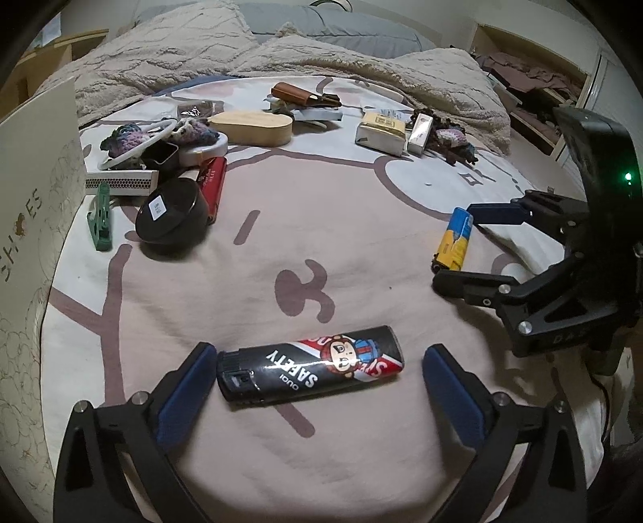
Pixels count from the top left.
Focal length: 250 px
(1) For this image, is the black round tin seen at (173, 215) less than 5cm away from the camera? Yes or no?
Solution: No
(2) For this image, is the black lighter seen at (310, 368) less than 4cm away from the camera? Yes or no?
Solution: No
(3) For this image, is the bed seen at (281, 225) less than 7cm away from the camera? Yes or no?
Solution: No
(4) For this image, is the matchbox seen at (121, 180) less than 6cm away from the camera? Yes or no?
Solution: No
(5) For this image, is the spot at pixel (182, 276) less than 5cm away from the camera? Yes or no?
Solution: No
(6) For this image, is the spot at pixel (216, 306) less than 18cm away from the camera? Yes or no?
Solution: Yes
